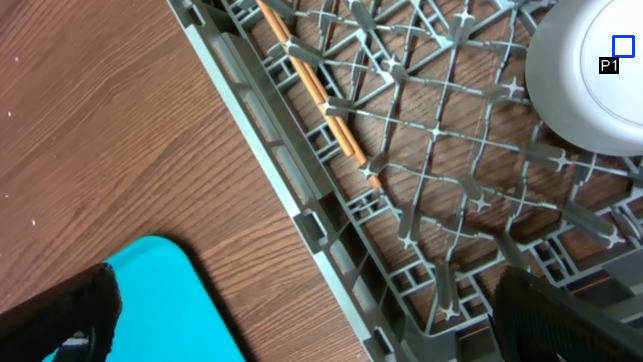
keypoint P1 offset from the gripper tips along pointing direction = 12.5 cm
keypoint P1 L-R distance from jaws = 15.8 cm to the right
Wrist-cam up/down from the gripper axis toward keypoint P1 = up
